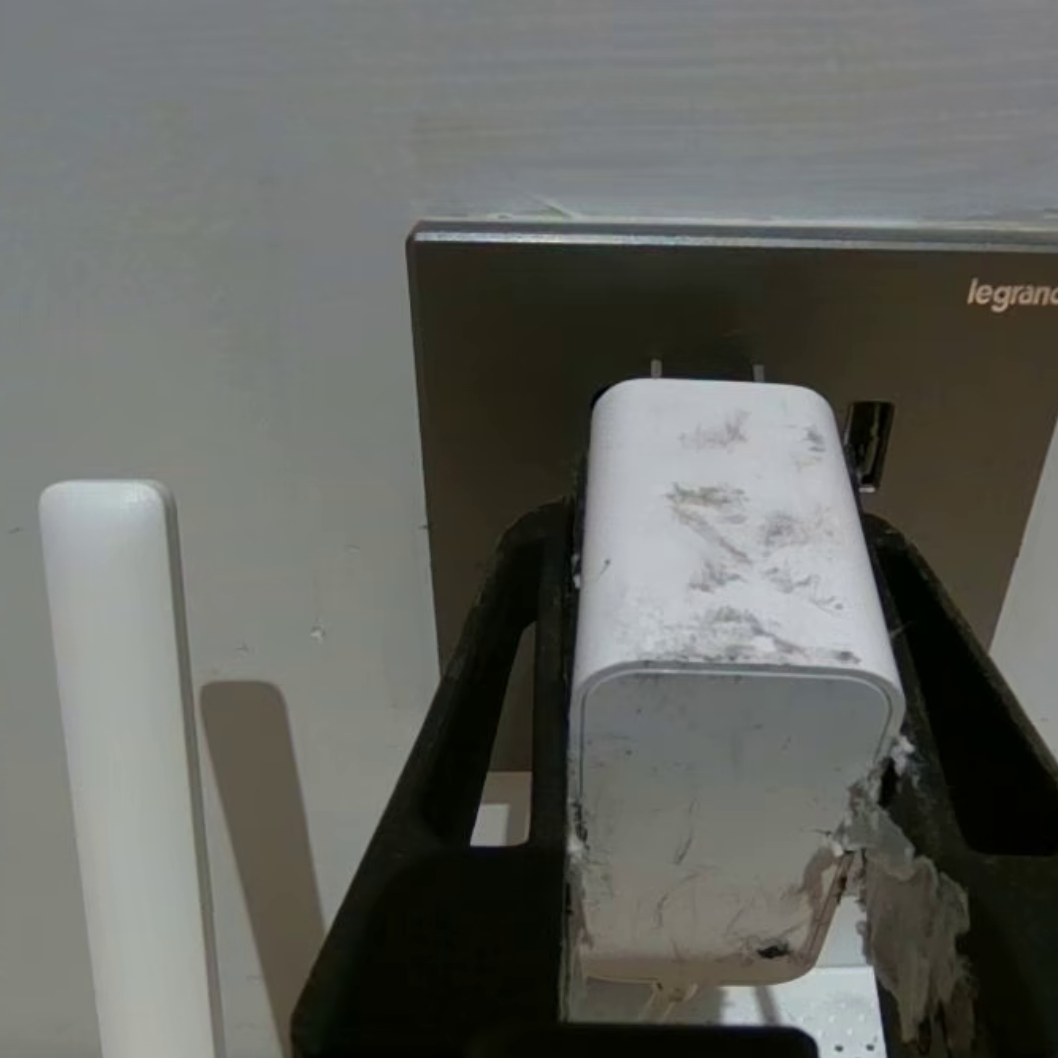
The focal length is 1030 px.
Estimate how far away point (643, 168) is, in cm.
12.7
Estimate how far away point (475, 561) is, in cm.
14.5
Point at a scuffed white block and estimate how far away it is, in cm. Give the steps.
Pixel: (735, 683)
Edges: (574, 676), (902, 694)
Size in pixels = √((902 − 574)² + (694 − 676)²) = 328 px
Physical size ≈ 3.1 cm
Depth = focal length × physical size ÷ size in pixels = 1030 × 3.1 ÷ 328 = 9.7 cm
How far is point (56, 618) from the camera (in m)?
0.114
